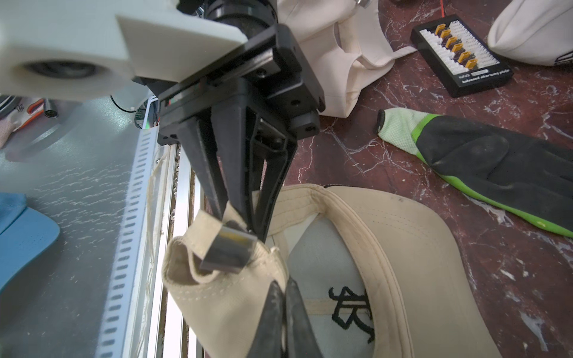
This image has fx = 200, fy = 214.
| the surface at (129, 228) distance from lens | 298 millimetres |
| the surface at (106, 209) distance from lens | 322 millimetres |
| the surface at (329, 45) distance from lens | 301 millimetres |
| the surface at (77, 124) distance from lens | 440 millimetres |
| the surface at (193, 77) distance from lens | 118 millimetres |
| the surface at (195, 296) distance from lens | 99 millimetres |
